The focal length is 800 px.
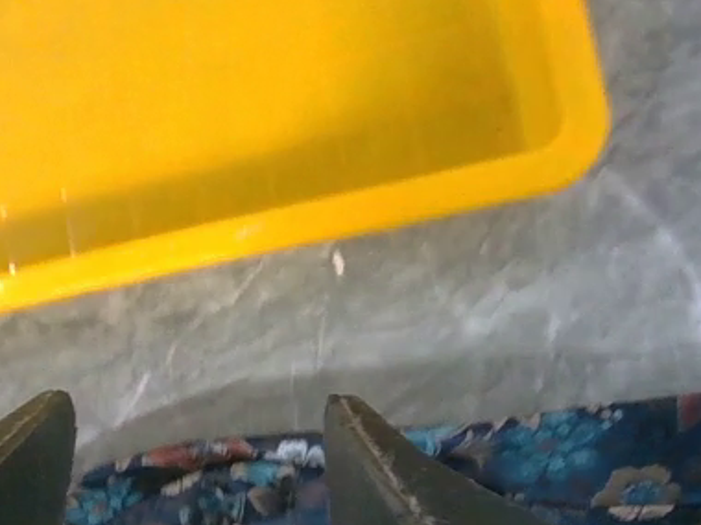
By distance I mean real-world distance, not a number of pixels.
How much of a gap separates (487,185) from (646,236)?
3.23 inches

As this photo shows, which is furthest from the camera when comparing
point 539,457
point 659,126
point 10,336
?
point 10,336

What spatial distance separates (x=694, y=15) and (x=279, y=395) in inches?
7.42

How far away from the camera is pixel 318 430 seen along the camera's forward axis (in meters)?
0.29

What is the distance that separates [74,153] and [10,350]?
8.3cm

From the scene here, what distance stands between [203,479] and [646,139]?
7.50 inches

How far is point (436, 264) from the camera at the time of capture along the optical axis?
0.29 meters

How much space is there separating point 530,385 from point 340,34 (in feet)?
0.46

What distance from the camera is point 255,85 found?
299mm

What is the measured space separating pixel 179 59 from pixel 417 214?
12.9 centimetres

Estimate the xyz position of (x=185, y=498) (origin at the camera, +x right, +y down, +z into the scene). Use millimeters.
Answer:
(-60, 85, 279)

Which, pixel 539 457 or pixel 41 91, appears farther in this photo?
pixel 41 91

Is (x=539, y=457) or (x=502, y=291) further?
(x=502, y=291)

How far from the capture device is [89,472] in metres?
0.29

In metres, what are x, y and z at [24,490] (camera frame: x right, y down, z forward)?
(-0.044, 0.031, 0.102)

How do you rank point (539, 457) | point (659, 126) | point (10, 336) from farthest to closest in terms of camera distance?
point (10, 336), point (659, 126), point (539, 457)

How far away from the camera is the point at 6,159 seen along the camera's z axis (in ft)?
1.01

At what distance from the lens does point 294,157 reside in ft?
0.97

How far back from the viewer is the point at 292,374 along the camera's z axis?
0.29 meters

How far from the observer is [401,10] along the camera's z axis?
29.5 cm

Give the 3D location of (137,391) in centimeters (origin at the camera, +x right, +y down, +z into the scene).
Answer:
(-8.2, 5.0, 29.7)

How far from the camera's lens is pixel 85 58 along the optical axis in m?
0.31
